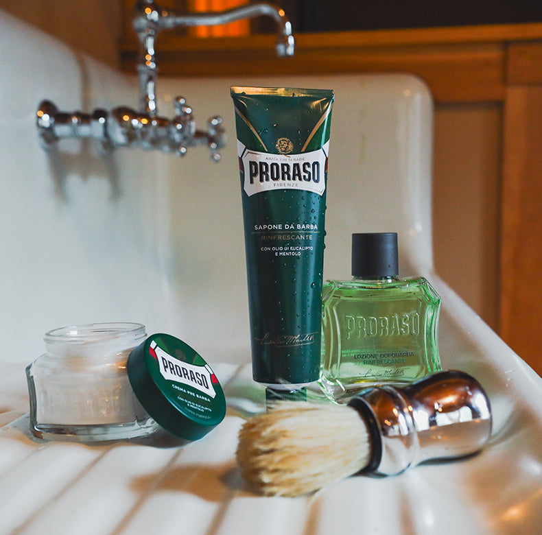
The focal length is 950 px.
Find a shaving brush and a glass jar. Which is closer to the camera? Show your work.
Shaving brush: at (363, 434), depth ≈ 40.8 cm
Glass jar: at (86, 385), depth ≈ 46.0 cm
Comparison: 40.8 < 46.0
Answer: shaving brush
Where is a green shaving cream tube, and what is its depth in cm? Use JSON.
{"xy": [283, 225], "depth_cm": 49.5}
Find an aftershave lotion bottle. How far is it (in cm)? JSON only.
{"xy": [376, 322], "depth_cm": 52.9}
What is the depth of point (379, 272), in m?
0.526
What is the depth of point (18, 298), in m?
0.637
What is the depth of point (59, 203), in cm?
70.7
